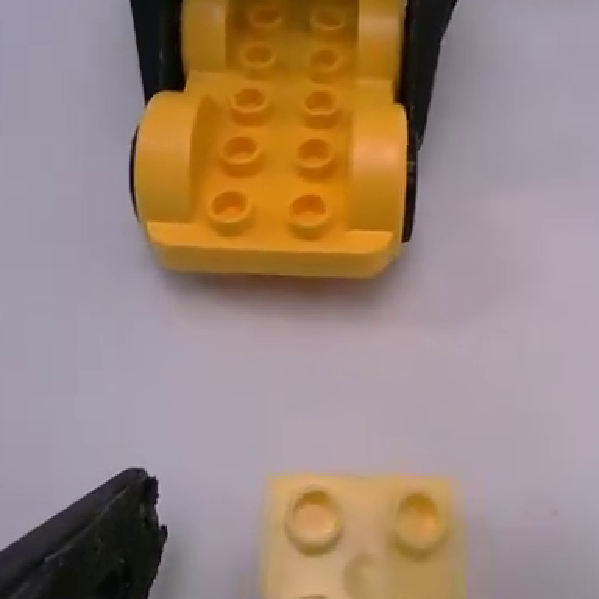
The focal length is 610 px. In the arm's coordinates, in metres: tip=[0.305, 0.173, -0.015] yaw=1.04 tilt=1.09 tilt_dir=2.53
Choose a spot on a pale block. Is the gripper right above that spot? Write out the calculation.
Pale block: pixel (364, 559)
Going straight down, the gripper lands at: (379, 509)
Error right in the picture ≈ -0.003 m
Error up in the picture ≈ -0.007 m
Picture right, in the arm's axes = (cos(yaw), sin(yaw)) = (cos(1.04), sin(1.04)) = (0.506, 0.862)
Picture up, in the arm's axes = (-sin(yaw), cos(yaw)) = (-0.862, 0.506)
Move = error right * picture right + error up * picture up = -0.003 * (0.506, 0.862) + (-0.007) * (-0.862, 0.506) = (0.005, -0.006) m
Target = tip + move = (0.305, 0.173) + (0.005, -0.006) = (0.310, 0.167) m
Distance to move = sqrt(0.005^2 + (-0.006)^2) = 0.008 m
Lined up (within 0.02 m)? 0.008 < 0.02, so yes
